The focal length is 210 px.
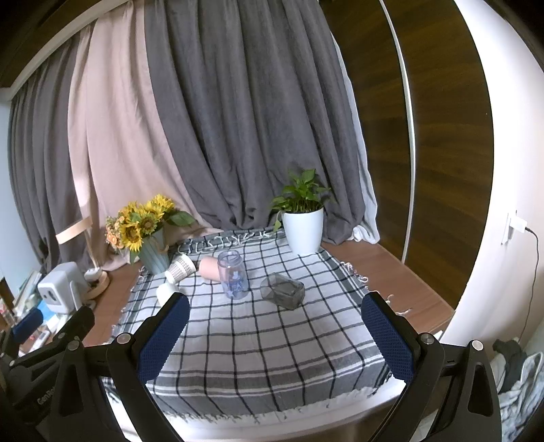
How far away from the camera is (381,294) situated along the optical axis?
18.66 inches

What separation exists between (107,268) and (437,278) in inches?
49.08

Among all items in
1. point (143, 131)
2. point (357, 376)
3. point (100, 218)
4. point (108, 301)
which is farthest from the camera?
point (100, 218)

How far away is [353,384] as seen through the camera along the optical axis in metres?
0.319

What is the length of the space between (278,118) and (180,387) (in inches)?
31.59

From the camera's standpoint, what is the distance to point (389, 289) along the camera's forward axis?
0.483 metres

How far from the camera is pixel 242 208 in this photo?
0.800 m

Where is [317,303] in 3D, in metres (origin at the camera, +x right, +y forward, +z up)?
(0.105, 0.483, -0.172)

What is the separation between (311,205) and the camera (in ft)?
2.170

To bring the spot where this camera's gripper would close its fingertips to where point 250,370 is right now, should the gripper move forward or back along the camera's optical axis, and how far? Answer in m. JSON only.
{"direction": "forward", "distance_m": 0.204}

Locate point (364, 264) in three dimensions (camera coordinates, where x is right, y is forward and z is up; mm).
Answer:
(281, 610, -97)

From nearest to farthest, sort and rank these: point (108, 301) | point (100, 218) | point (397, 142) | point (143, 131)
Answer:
point (397, 142), point (108, 301), point (143, 131), point (100, 218)

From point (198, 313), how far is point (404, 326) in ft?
1.701

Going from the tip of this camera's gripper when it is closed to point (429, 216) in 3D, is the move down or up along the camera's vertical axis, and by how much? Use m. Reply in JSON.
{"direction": "up", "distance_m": 0.080}

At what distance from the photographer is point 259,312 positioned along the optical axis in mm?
482

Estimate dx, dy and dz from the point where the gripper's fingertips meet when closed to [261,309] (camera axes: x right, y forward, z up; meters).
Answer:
(-0.033, 0.360, -0.152)

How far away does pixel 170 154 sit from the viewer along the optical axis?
71.9 centimetres

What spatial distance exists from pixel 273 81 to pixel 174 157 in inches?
18.25

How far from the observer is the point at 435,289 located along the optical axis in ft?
1.410

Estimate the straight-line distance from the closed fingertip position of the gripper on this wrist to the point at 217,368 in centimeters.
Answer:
33.1

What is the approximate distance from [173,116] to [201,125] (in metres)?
0.116

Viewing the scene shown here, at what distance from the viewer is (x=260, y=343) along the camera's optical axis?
0.392m

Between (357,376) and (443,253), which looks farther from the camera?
(443,253)

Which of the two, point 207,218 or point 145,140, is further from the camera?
point 207,218

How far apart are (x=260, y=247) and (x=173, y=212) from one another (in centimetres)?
36.0

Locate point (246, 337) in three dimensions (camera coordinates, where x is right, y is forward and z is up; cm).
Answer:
(-6.1, 41.2, -22.6)
